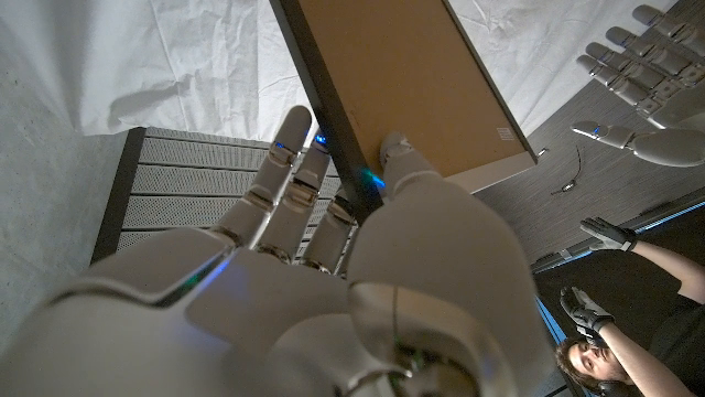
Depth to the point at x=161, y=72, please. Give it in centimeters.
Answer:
The distance from the camera to the point at x=161, y=72 is 61.9 cm.
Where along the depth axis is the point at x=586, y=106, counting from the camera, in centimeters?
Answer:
The point at x=586, y=106 appears at a camera distance of 161.8 cm.
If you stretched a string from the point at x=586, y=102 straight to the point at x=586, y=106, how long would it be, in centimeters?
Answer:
The distance from the point at x=586, y=102 to the point at x=586, y=106 is 2.7 cm.
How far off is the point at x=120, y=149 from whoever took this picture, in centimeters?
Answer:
The point at x=120, y=149 lies at roughly 139.2 cm from the camera.
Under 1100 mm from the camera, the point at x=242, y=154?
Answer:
nope
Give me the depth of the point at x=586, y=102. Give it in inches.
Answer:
The point at x=586, y=102 has a depth from the camera of 63.7 in.
